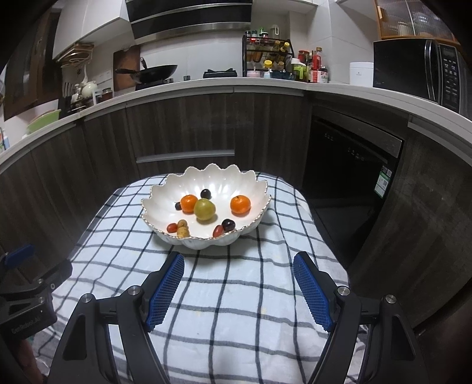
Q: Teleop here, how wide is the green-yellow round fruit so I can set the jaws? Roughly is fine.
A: 47 mm
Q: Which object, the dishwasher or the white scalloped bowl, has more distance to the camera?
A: the dishwasher
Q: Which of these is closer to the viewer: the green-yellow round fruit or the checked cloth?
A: the checked cloth
